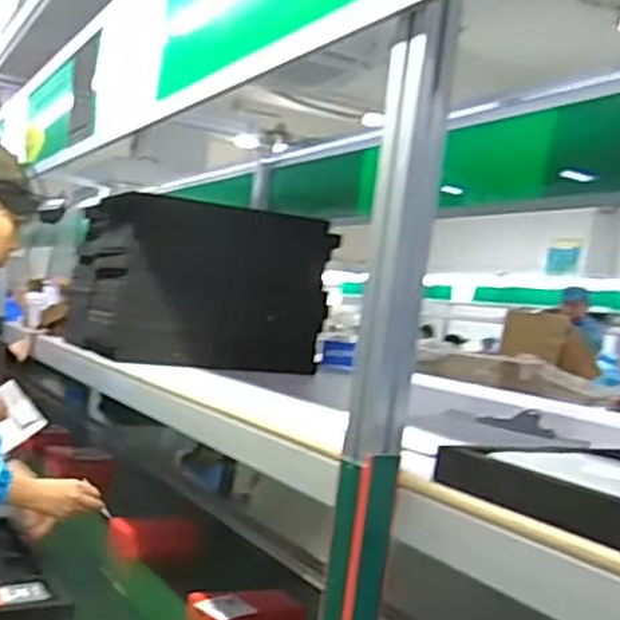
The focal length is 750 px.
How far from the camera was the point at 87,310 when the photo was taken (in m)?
1.694

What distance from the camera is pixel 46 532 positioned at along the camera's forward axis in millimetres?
1375

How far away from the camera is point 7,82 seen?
2306 millimetres

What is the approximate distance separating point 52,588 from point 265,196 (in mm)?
1951

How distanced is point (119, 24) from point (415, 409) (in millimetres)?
884

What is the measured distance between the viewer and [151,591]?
1380mm

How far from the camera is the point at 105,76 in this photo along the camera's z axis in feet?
4.815

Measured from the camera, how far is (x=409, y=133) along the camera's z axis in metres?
0.731

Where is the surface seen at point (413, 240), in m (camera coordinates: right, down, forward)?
(0.085, -0.058, 0.727)

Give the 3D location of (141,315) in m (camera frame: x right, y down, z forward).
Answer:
(-0.356, 0.015, 1.512)

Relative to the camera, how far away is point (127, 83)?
4.605 ft

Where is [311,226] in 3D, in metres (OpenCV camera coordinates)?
(-0.016, -0.176, 1.750)

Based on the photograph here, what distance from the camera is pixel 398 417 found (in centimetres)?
73.3

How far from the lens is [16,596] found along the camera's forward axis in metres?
1.168
